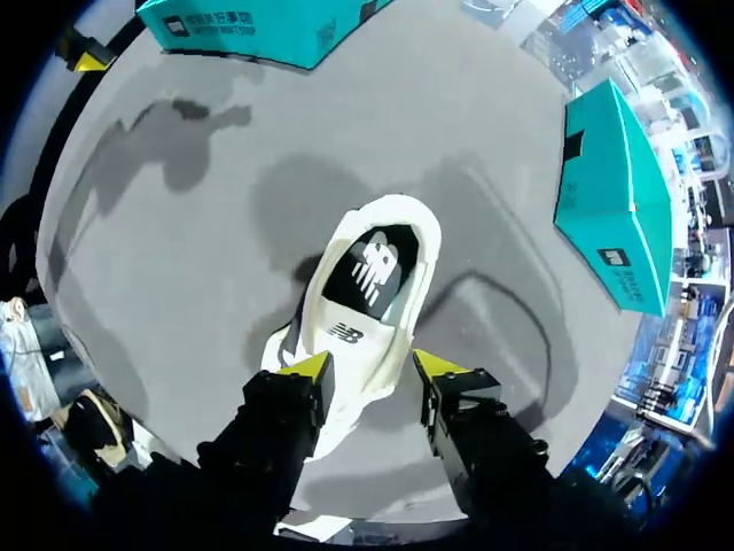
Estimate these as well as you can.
The distance between the camera and the surface at (x=275, y=78) comes out to 226 mm.
From the viewpoint of this photo, the surface at (x=315, y=245) is 242 mm away.
The range from the camera to the surface at (x=563, y=375) is 308 mm.
The surface at (x=180, y=225) appears at a camera distance of 216 mm.
Seen from the camera, the surface at (x=325, y=225) lies at a depth of 243 mm.
